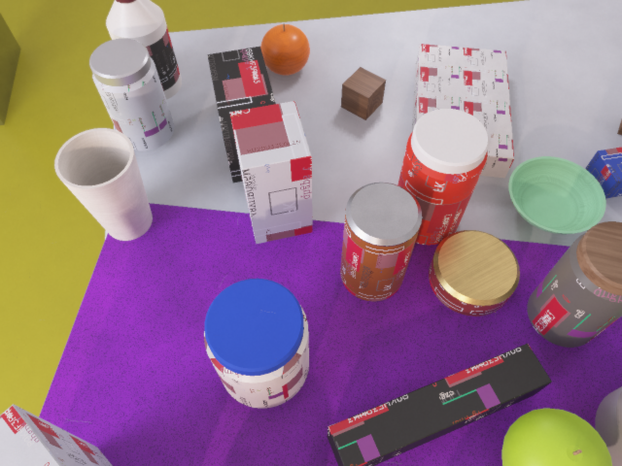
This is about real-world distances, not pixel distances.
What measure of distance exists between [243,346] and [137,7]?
41.4cm

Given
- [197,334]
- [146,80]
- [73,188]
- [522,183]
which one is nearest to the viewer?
[73,188]

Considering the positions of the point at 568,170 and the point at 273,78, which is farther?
the point at 273,78

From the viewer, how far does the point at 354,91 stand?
655 mm

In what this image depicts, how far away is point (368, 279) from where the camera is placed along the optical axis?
1.659ft

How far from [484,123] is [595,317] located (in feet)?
0.870

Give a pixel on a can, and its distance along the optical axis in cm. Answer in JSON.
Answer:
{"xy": [378, 240], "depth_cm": 44.9}

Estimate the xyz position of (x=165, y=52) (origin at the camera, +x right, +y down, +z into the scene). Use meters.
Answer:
(-0.176, -0.218, 0.653)

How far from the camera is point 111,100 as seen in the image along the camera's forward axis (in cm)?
58.1

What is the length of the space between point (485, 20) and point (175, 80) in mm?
448

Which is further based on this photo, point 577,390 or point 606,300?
point 577,390

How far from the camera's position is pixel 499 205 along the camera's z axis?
2.010 ft

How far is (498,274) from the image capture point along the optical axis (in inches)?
20.78

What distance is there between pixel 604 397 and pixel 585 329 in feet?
0.245

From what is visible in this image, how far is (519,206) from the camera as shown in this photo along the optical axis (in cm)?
59.9

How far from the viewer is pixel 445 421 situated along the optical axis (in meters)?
0.445

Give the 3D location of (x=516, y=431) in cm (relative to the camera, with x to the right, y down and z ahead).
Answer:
(16.6, 16.0, 43.5)

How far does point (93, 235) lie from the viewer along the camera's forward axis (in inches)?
56.03
